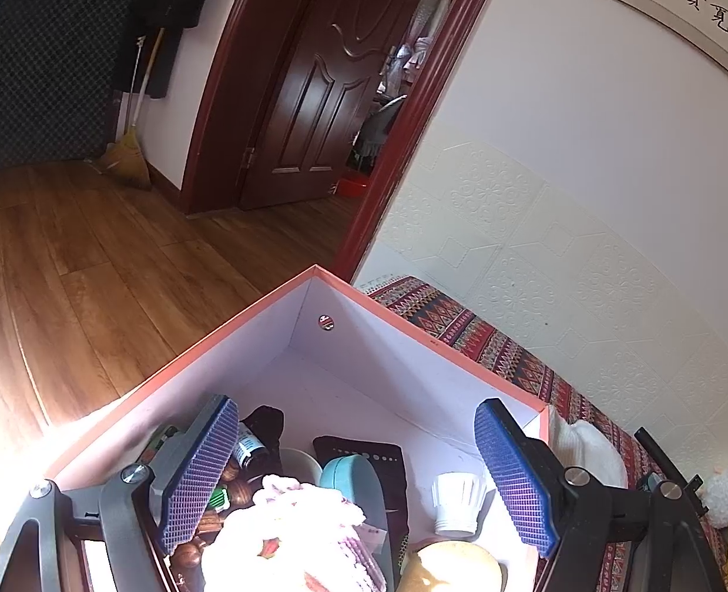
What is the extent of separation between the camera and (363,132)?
7.572ft

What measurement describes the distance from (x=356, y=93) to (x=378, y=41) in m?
0.332

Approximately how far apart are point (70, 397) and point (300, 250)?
3.708 feet

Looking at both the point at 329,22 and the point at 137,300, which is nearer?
the point at 137,300

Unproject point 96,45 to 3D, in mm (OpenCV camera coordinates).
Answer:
(-1335, -1284, 1121)

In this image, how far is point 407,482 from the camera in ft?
1.189

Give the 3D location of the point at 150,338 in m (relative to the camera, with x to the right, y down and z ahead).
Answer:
(-0.591, 0.115, 0.878)

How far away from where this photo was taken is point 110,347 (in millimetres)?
794

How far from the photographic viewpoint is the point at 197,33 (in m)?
1.122

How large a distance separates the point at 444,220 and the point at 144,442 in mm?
781

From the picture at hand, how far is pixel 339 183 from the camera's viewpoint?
222.5 cm

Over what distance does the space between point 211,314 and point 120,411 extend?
0.914 meters

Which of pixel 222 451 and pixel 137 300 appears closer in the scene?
pixel 222 451

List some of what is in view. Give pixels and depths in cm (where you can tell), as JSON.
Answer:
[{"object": "orange box", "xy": [411, 328], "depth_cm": 38.8}, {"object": "white cup", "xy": [458, 499], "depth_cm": 32.3}, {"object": "white plush", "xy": [725, 496]}, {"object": "tan sponge", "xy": [440, 581], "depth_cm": 20.4}, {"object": "teal case", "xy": [352, 481], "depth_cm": 25.4}]

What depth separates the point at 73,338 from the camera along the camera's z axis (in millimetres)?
746

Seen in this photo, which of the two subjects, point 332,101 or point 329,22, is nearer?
point 329,22

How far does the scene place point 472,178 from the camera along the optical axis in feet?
2.578

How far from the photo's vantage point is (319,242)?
67.46 inches
